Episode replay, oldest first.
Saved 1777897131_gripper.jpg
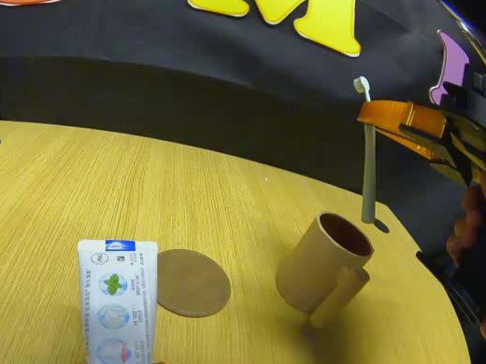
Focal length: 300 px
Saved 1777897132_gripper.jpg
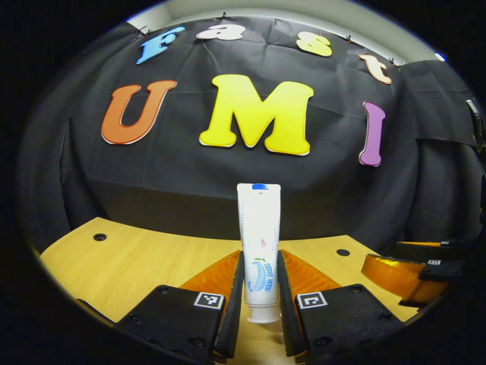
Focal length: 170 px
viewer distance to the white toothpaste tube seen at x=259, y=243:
12.1 centimeters.
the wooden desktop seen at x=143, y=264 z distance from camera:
32.4 centimeters.
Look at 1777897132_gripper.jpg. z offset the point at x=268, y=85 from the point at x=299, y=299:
40.9 centimeters.
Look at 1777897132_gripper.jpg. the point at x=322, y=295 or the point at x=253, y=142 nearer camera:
The point at x=322, y=295.
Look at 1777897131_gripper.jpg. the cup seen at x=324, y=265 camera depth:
29.0 centimeters.
